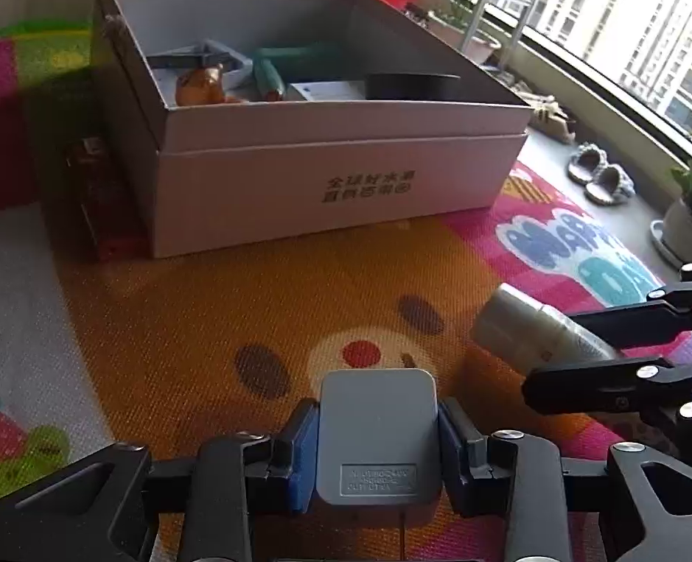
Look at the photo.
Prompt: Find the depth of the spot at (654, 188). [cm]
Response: 176.9cm

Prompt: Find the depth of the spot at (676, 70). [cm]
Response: 186.9cm

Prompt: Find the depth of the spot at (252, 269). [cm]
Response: 22.9cm

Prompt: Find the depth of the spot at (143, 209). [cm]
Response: 21.5cm

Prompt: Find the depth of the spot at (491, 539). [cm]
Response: 16.5cm

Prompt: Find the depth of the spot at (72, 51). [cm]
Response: 33.1cm

